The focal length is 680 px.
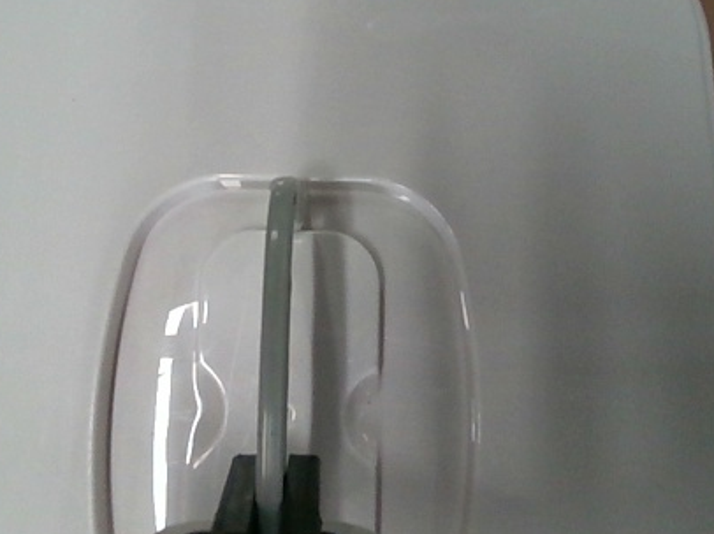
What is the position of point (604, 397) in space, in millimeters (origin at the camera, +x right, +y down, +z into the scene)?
(60, 32, 172)

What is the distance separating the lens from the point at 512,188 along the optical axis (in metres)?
0.181

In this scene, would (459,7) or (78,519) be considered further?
(459,7)

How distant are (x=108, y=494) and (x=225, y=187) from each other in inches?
3.26

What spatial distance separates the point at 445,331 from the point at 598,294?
1.58 inches

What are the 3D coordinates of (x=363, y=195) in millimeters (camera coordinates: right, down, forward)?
(1, -19, 180)

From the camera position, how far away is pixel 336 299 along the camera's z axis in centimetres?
17.4

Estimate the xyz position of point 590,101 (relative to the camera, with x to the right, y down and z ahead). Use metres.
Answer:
(0.063, -0.045, 0.186)

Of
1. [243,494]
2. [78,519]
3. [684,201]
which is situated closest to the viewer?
[243,494]

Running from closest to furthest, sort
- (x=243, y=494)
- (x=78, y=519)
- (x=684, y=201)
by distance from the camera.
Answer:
(x=243, y=494) < (x=78, y=519) < (x=684, y=201)

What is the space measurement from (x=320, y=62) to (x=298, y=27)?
0.013 metres

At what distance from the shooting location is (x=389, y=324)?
174 millimetres

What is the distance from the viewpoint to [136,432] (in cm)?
16.8

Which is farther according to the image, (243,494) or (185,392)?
(185,392)

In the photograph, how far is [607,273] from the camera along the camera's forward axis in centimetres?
17.8

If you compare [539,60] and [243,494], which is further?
[539,60]

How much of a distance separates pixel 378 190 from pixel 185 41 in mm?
70

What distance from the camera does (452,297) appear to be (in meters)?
0.176

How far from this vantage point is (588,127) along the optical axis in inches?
7.28

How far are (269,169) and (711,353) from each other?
0.121 m

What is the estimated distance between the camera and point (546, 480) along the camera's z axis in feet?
0.550

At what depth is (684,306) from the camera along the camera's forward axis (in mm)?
177

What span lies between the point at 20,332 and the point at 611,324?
0.493ft
